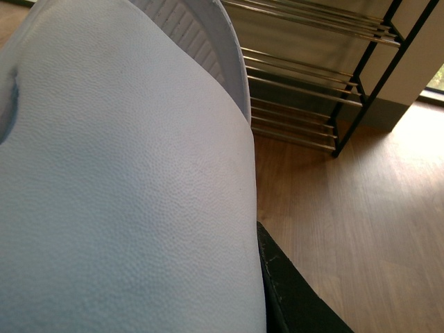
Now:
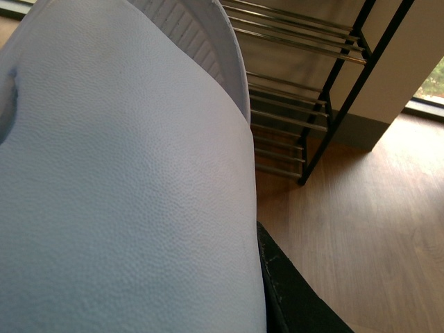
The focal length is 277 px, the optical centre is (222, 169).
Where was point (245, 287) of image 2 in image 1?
on the gripper
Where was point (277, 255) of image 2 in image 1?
on the gripper
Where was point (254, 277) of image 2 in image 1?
on the gripper
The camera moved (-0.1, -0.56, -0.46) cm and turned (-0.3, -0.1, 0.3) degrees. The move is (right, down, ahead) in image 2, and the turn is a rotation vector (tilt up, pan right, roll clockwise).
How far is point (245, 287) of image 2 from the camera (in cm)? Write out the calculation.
In image 1: it moves with the camera, so can't triangulate
Depth ≈ 6.5 cm
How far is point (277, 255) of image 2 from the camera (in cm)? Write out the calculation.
In image 1: it moves with the camera, so can't triangulate
Depth ≈ 7.5 cm
